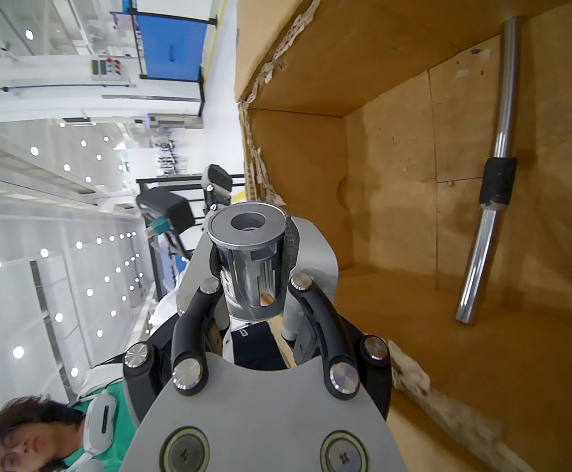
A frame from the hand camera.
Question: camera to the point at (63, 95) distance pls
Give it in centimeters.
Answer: It's 340.0 centimeters away.

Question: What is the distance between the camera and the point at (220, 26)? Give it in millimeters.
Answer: It's 2618 millimeters away.

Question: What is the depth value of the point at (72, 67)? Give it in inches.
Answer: Estimated at 133.1 inches.

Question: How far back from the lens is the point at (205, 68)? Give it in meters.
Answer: It's 3.639 meters away.

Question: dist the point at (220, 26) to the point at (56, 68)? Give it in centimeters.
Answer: It comes to 307.1 centimeters.

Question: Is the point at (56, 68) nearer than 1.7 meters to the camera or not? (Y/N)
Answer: N

